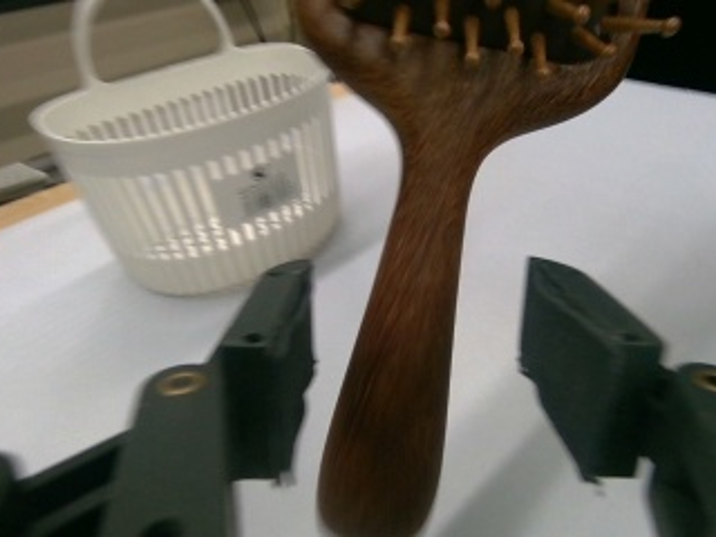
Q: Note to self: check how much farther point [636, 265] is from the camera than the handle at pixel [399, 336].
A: 182 millimetres.
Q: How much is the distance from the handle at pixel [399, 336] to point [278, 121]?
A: 188 millimetres.
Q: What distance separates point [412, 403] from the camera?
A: 85 millimetres.
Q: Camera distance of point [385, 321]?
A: 85 millimetres.
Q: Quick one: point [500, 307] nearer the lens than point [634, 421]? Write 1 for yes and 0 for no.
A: 0
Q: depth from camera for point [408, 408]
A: 84 millimetres.
